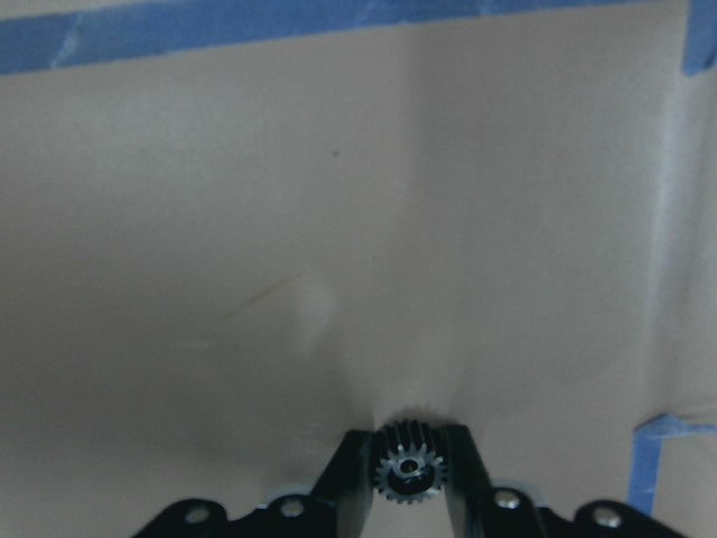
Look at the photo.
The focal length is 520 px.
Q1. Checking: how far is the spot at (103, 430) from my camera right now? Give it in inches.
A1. Depth: 5.5 inches.

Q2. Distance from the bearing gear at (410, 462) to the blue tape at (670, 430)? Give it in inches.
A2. Estimated: 3.5 inches.

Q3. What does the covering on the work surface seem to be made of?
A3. It looks like plain brownish paper.

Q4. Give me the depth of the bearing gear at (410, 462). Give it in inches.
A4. Estimated at 5.6 inches.

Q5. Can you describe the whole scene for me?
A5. A dark gripper at the bottom of the view has a small toothed gear between its two fingers. Behind it is a mostly bare, brownish-grey surface with a few faint marks and creases. Strips of blue tape run along the top and appear at the right side.

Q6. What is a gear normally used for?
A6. A gear is normally used to pass turning motion from one part of a machine to another.

